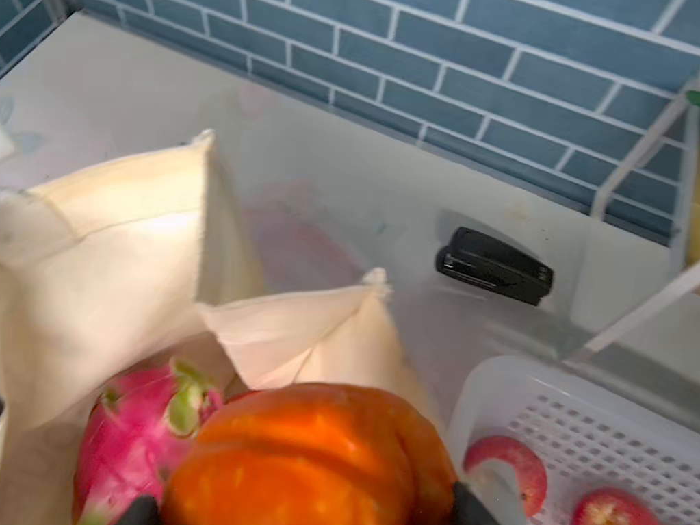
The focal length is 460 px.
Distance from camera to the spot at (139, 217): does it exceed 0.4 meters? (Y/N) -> N
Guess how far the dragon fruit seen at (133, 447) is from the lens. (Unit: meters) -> 0.241 meters
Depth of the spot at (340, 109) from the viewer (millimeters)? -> 616 millimeters
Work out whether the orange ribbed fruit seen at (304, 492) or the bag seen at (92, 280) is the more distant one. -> The bag
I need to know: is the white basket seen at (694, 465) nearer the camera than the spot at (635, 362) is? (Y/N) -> Y
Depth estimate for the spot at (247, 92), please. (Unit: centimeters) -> 58.4 centimeters
